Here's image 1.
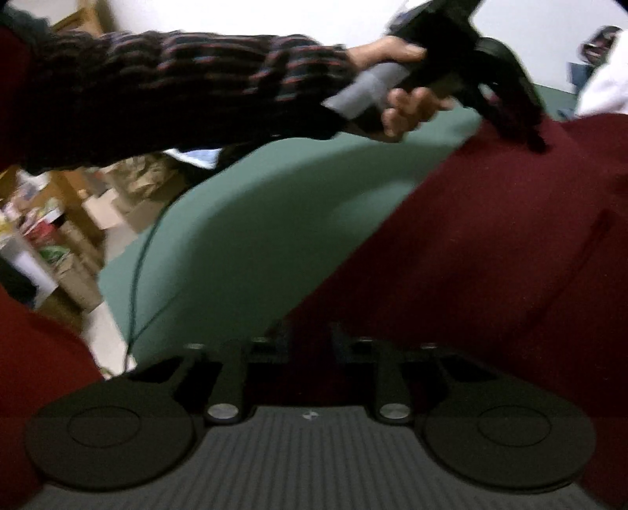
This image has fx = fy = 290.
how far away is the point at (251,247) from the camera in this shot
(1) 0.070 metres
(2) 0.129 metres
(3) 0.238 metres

(3)

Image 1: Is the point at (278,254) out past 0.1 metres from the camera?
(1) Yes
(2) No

(1)

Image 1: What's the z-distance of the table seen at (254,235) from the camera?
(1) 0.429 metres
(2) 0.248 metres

(2)

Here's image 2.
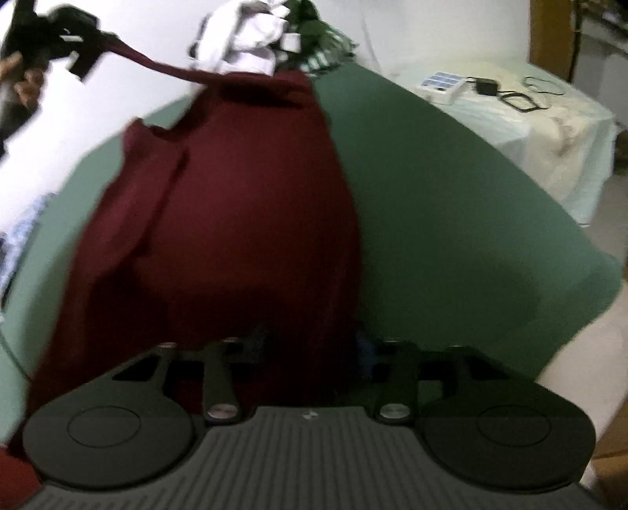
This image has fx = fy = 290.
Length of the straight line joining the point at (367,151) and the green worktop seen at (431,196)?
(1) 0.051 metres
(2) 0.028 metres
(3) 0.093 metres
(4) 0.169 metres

(3)

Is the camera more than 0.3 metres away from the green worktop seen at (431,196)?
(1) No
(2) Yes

(1)

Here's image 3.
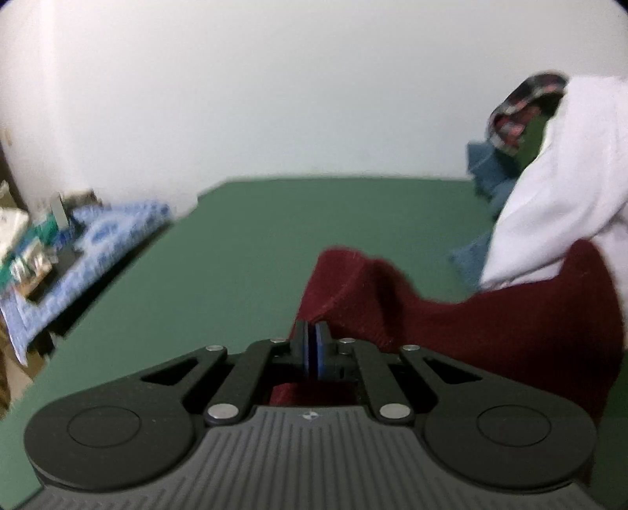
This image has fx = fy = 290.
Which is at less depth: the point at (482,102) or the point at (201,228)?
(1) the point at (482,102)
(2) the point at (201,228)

(1)

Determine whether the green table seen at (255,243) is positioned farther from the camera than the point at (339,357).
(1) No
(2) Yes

(2)

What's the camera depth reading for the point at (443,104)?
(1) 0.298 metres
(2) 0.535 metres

(1)

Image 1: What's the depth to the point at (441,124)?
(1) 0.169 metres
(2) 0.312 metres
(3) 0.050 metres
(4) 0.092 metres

(2)

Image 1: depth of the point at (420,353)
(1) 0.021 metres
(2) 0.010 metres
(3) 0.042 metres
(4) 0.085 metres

(4)

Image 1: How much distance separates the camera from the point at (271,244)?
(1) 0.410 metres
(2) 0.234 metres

(2)

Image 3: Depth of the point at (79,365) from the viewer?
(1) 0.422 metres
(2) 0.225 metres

(2)

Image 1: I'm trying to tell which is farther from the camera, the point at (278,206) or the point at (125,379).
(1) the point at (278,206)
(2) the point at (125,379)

(1)

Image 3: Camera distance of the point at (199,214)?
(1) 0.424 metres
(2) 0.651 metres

(1)

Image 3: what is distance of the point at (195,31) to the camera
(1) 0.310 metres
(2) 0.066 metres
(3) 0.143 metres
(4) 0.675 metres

(1)

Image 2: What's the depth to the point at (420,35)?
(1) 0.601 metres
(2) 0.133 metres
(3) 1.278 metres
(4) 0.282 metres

(1)

